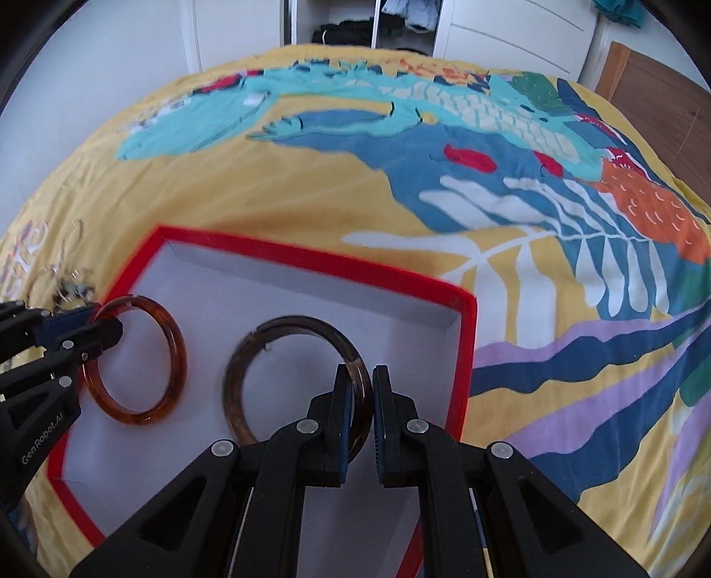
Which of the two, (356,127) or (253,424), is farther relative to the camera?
(356,127)

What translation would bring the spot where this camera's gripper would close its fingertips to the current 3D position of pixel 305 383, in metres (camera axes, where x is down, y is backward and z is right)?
(0.003, -0.001, -0.029)

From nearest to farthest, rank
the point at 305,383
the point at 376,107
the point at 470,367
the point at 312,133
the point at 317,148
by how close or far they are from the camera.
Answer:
1. the point at 470,367
2. the point at 305,383
3. the point at 317,148
4. the point at 312,133
5. the point at 376,107

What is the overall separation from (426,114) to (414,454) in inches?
15.53

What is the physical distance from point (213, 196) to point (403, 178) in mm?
163

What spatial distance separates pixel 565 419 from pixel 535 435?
0.085 ft

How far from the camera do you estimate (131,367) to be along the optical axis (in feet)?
0.416

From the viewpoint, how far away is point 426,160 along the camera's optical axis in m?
0.237

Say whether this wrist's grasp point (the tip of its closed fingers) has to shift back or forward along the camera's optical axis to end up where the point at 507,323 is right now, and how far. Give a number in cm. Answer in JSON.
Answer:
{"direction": "forward", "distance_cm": 1.9}

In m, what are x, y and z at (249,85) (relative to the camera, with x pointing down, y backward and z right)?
(-0.439, -0.385, -0.227)

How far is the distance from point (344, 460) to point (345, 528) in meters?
0.069

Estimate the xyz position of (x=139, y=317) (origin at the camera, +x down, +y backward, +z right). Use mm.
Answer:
(10, -142, -153)

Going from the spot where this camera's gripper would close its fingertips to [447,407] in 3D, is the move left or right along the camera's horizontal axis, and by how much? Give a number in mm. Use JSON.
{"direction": "right", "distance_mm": 37}

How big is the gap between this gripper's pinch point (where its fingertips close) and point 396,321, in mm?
36

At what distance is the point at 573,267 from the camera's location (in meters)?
0.174

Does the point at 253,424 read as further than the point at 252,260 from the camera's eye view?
No

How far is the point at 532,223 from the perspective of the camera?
18.8 cm

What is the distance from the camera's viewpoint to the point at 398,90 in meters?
0.366

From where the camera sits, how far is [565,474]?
0.102 meters

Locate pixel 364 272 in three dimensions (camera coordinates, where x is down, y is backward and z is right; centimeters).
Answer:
(-1.5, -12.8, 0.1)

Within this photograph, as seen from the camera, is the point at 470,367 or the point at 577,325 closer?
the point at 470,367

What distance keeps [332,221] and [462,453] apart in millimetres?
157

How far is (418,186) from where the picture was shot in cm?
20.9

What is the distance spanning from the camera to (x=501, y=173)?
0.793 ft

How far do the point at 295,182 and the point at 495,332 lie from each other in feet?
0.603

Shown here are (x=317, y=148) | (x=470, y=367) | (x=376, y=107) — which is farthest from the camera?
(x=376, y=107)

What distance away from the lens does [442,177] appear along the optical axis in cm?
22.3
